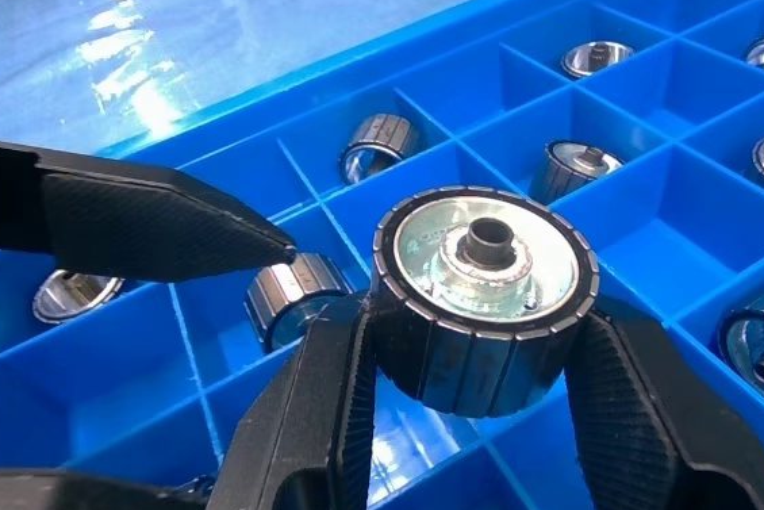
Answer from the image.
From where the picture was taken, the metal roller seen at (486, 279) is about 0.082 meters away.
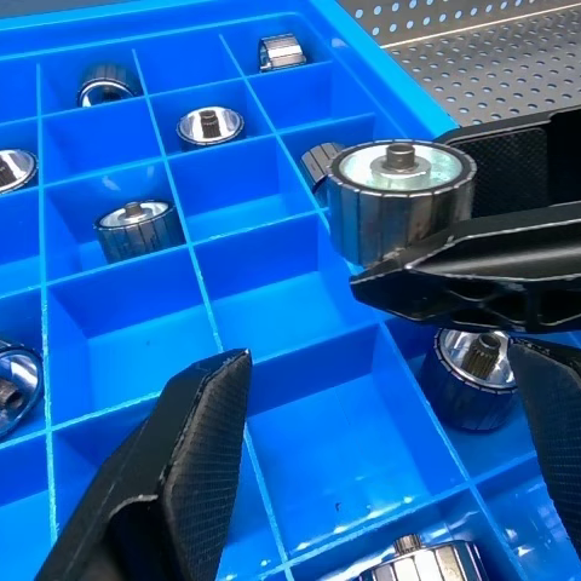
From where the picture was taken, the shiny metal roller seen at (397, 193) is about 0.100 meters away.
